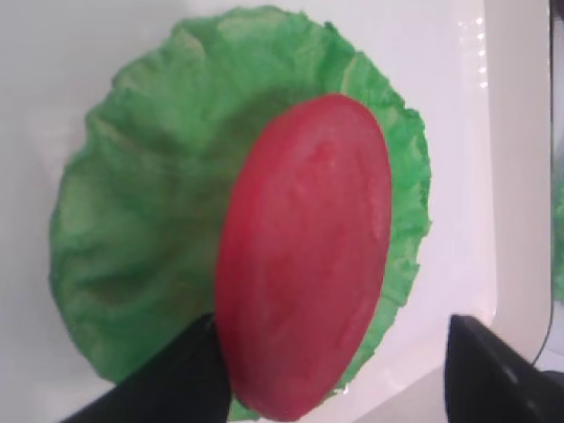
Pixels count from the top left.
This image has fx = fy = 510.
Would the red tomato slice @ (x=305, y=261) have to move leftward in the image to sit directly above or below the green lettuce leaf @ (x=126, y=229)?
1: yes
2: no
1
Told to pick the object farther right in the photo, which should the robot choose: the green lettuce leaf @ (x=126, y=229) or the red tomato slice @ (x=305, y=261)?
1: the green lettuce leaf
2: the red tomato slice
2
